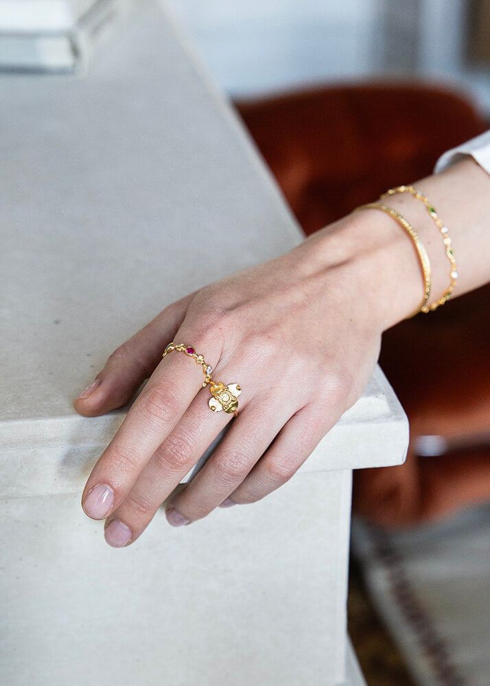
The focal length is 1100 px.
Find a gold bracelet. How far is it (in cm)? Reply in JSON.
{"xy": [445, 239], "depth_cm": 51.9}
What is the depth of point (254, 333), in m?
0.435
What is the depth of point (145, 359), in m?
0.445
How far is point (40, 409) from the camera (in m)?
0.428
